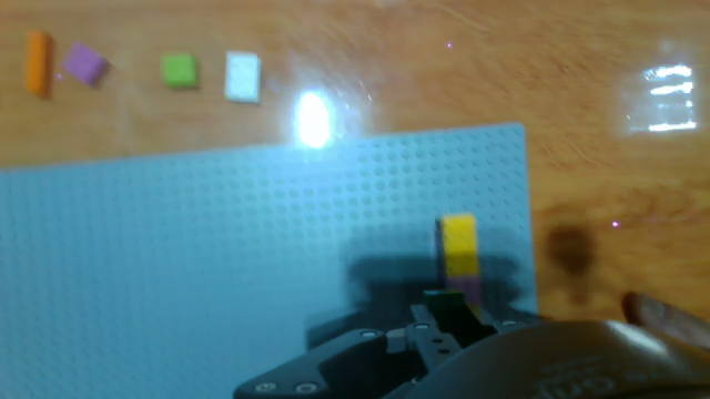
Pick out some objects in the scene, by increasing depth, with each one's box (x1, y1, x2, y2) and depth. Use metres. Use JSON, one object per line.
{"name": "orange toy block", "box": [26, 31, 53, 99], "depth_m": 0.261}
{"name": "purple toy block", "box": [63, 42, 106, 86], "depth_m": 0.261}
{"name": "purple toy block", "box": [446, 276, 481, 305], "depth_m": 0.265}
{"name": "yellow toy block", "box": [440, 214, 480, 276], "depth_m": 0.265}
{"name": "white toy block", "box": [225, 51, 261, 103], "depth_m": 0.267}
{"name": "blue building baseplate", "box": [0, 124, 537, 399], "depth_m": 0.274}

